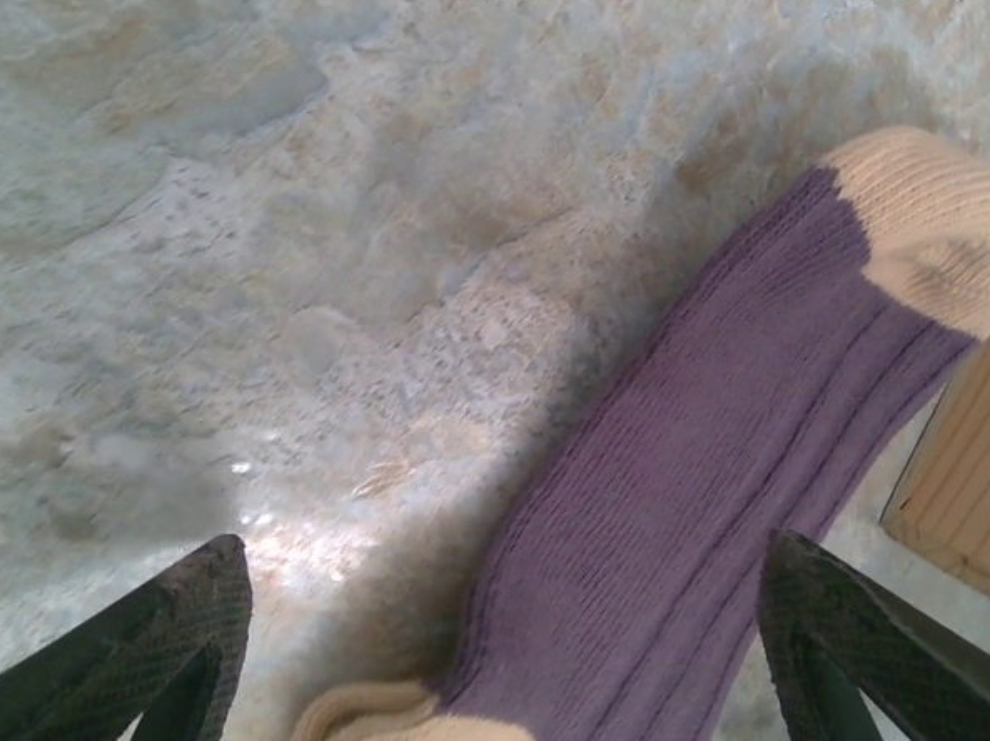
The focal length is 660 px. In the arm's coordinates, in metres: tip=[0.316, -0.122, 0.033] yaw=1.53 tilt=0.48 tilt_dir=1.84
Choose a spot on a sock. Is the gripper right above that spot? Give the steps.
Sock: at (608, 623)
Where the gripper would land: (437, 480)
Error right in the picture ≈ 0.028 m
Error up in the picture ≈ -0.032 m
Picture right, in the arm's axes = (cos(yaw), sin(yaw)) = (cos(1.53), sin(1.53)) = (0.041, 0.999)
Picture up, in the arm's axes = (-sin(yaw), cos(yaw)) = (-0.999, 0.041)
Move = error right * picture right + error up * picture up = 0.028 * (0.041, 0.999) + (-0.032) * (-0.999, 0.041) = (0.033, 0.027) m
Goal = tip + move = (0.316, -0.122) + (0.033, 0.027) = (0.349, -0.095) m
Distance to move = sqrt(0.033^2 + 0.027^2) = 0.043 m
Lined up (within 0.02 m)? 0.043 >= 0.02, so no
